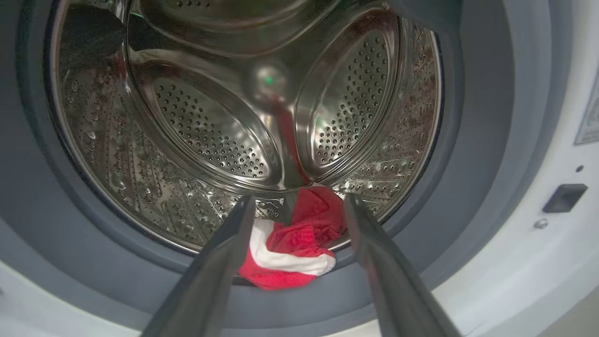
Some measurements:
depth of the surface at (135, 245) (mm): 205
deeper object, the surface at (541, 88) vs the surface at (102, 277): surface at (102, 277)
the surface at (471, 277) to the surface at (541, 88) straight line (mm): 147
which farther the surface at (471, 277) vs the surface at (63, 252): surface at (471, 277)
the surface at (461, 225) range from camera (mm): 143
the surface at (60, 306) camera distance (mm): 146
